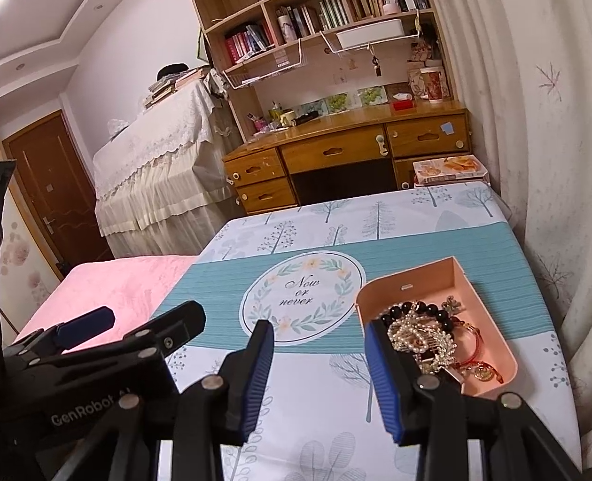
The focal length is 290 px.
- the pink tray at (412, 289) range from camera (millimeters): 325
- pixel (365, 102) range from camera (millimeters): 1491
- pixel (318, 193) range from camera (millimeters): 1412
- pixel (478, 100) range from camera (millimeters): 796
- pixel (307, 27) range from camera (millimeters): 1213
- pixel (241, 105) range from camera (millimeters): 1542
